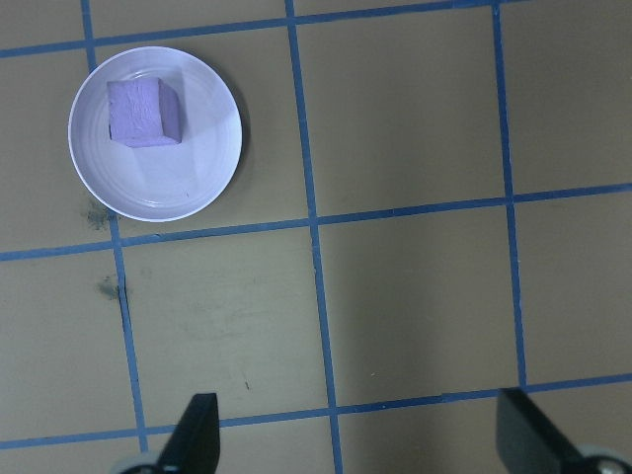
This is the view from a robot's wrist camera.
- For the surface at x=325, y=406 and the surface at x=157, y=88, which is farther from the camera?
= surface at x=325, y=406
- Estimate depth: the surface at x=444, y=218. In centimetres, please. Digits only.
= 55.4
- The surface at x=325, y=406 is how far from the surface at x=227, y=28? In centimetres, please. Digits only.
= 47.2
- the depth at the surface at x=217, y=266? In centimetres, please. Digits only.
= 55.5
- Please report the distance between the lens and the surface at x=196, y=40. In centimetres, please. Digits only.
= 53.8
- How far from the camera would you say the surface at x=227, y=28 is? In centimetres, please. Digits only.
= 53.8
